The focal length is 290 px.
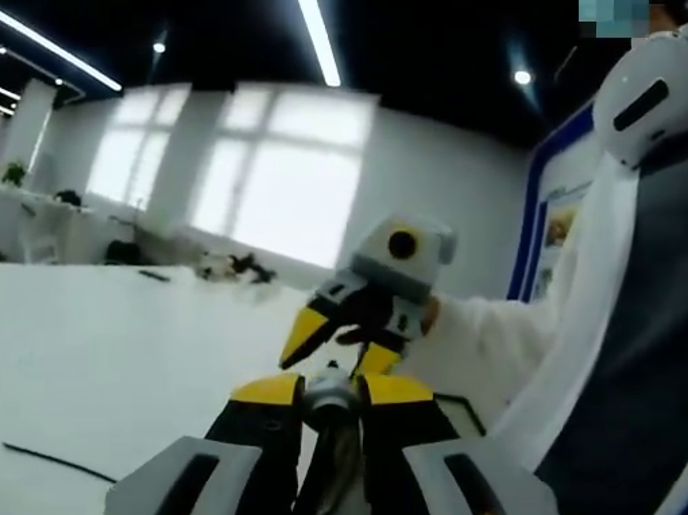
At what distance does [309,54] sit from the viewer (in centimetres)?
242.6

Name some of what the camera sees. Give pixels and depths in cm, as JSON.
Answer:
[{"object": "gland", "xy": [328, 398], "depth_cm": 9.3}]

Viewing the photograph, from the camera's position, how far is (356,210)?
2513 mm

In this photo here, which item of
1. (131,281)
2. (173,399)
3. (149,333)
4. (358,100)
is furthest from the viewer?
(358,100)

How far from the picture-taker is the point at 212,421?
42.9 cm

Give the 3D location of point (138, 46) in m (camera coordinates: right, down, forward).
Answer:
(-2.643, -2.728, 2.186)

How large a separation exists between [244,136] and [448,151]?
2042 mm

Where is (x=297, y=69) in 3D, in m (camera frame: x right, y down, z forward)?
(-0.489, -2.059, 2.610)

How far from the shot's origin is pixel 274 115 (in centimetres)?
261.6

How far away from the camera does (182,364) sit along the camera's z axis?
57.9cm

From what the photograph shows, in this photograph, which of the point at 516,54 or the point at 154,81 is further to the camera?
the point at 154,81

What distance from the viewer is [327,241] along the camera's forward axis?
2.530 meters

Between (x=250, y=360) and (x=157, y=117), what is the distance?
11.739 ft

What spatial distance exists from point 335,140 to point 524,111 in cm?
200.5

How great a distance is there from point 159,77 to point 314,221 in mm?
3183

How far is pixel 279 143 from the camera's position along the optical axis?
8.524 feet

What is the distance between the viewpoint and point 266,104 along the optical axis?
103.49 inches

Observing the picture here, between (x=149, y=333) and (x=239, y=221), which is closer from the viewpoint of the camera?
(x=149, y=333)
